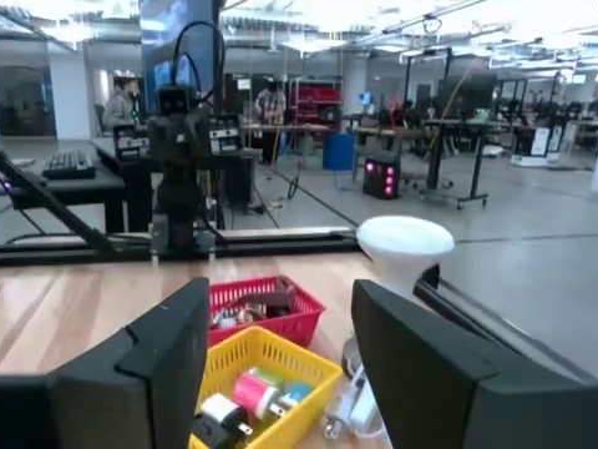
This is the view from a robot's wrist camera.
jaw tip to the yellow tray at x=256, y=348 distance	348 millimeters
the pink charger forward offset from the jaw tips along the gripper's pointing direction	192 millimeters
TCP correction for the pink charger	Left 0 millimeters and down 213 millimeters
